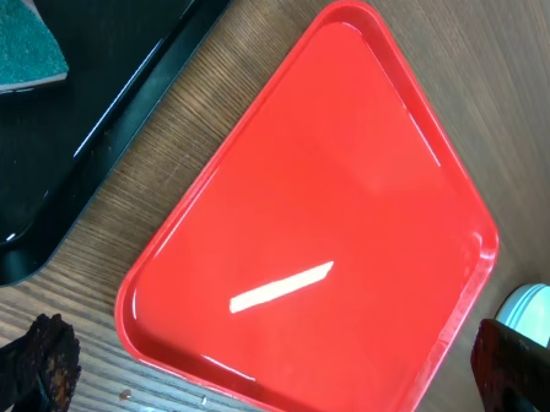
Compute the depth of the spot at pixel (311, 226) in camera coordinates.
It's about 32.9 centimetres away.
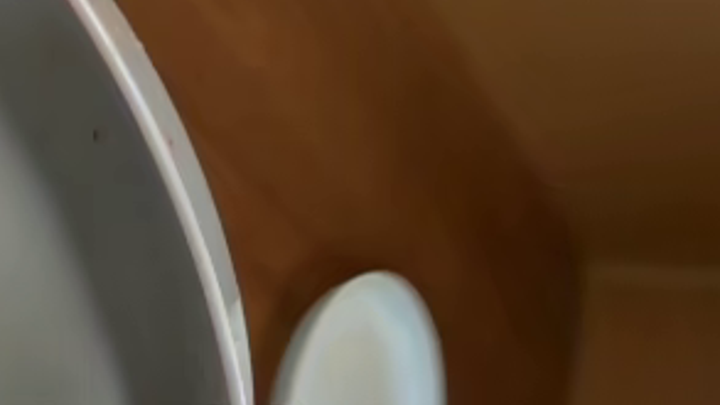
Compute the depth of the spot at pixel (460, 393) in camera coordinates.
It's about 66.4 centimetres away.
